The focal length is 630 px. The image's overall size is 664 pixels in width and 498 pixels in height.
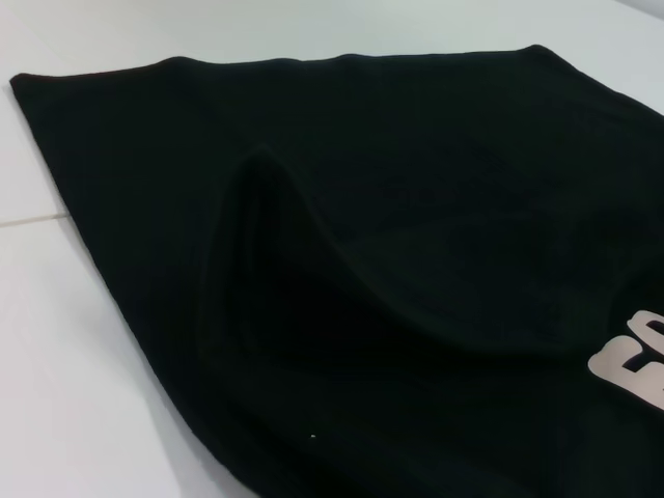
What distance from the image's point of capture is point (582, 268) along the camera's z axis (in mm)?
370

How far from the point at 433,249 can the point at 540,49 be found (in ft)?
1.39

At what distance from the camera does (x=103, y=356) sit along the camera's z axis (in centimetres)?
25.8

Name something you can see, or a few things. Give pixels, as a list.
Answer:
- lettering (616, 361)

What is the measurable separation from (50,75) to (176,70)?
0.09 m

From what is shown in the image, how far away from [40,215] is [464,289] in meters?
0.22

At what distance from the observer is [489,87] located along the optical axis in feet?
1.89

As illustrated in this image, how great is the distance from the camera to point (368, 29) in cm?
66.0

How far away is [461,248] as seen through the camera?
367 millimetres

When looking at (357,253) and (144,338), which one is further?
(357,253)

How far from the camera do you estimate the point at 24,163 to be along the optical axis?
1.177ft

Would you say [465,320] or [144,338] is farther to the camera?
[465,320]

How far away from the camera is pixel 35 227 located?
31.5 cm

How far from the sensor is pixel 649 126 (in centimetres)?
56.4

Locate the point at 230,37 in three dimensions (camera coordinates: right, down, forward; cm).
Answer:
(-8.5, -19.4, 57.3)

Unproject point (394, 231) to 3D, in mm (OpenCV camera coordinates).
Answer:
(41, -12, 369)

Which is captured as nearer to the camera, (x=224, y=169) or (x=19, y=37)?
(x=224, y=169)

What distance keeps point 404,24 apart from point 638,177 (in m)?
0.33
